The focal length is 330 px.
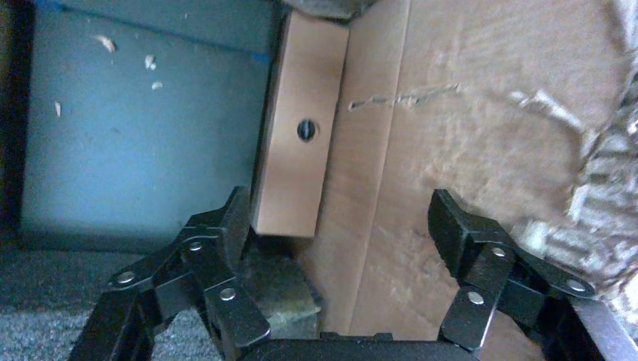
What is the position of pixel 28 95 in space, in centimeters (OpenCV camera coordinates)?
(-21.8, -6.6, 24.2)

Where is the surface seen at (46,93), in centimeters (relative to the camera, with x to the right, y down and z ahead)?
(-20.7, -6.8, 24.5)

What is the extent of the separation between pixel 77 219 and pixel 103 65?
0.128 meters

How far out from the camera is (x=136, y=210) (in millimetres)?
285

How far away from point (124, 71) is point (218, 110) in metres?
0.076

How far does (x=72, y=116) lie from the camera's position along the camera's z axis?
25.3 cm

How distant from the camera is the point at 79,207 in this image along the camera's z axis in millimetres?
269

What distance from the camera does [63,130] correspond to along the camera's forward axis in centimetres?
25.4

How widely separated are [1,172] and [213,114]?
0.162m

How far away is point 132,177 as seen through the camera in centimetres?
27.8

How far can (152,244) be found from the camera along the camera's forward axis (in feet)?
0.975

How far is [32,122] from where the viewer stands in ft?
0.808

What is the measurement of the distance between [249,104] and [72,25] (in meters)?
0.139

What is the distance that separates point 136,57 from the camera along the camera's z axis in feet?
0.845

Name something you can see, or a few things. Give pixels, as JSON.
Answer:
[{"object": "cardboard box", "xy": [296, 147]}]
